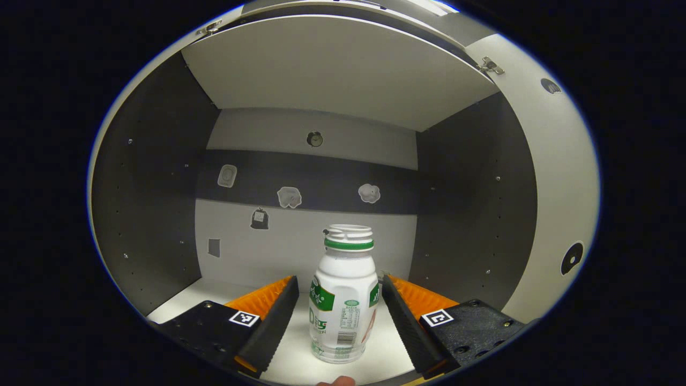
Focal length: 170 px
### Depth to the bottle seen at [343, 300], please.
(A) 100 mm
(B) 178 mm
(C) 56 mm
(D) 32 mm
A

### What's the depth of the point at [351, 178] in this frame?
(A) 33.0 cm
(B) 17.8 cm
A

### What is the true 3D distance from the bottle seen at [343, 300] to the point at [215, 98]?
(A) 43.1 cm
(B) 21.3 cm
A

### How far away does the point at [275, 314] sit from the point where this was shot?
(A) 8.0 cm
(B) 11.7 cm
A

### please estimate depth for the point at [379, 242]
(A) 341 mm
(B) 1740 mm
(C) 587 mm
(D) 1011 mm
A

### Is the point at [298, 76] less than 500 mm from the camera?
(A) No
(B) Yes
B

